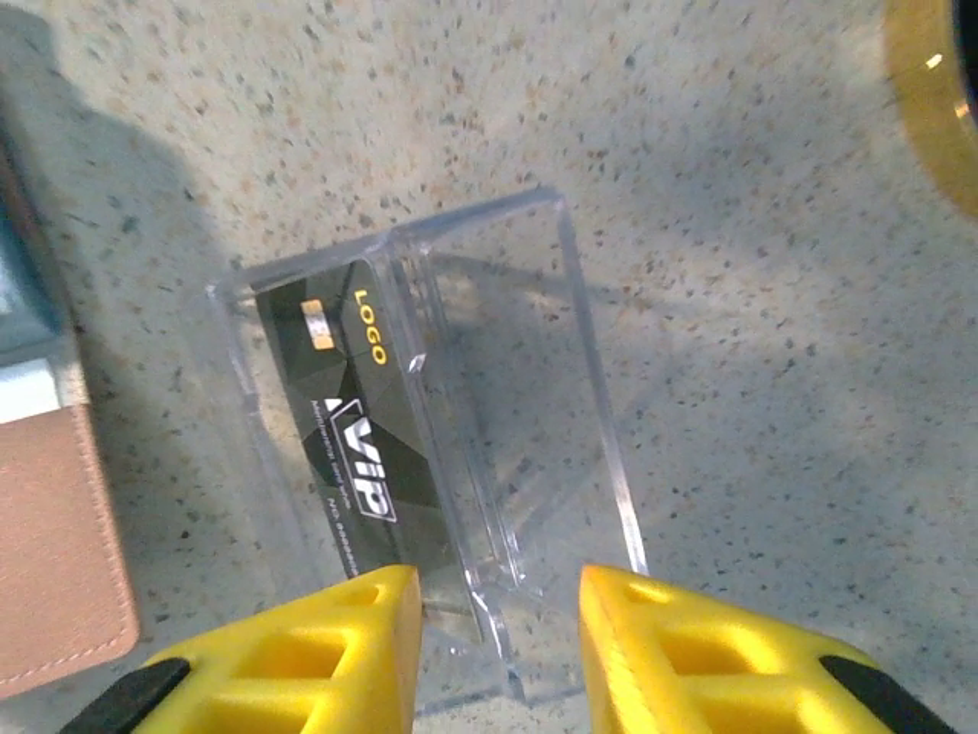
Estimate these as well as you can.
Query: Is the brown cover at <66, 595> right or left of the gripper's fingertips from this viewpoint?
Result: left
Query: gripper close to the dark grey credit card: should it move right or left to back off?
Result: right
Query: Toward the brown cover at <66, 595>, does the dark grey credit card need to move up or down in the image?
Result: down
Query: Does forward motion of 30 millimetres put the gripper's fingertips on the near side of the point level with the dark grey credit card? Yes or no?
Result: yes
